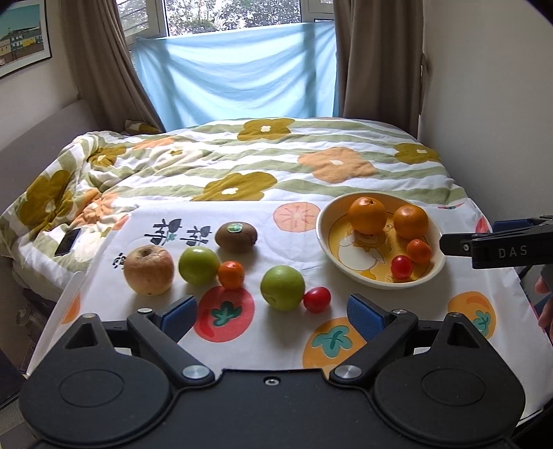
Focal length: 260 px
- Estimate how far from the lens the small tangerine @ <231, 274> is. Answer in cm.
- 31.7 cm
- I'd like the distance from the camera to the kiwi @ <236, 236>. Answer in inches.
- 14.2 in
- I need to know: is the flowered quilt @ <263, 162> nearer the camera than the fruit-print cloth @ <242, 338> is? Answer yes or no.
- No
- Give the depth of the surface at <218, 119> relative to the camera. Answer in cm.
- 156.5 cm
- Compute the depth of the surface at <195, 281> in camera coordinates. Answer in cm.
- 32.0 cm
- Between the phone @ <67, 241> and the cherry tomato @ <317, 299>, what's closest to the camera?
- The cherry tomato
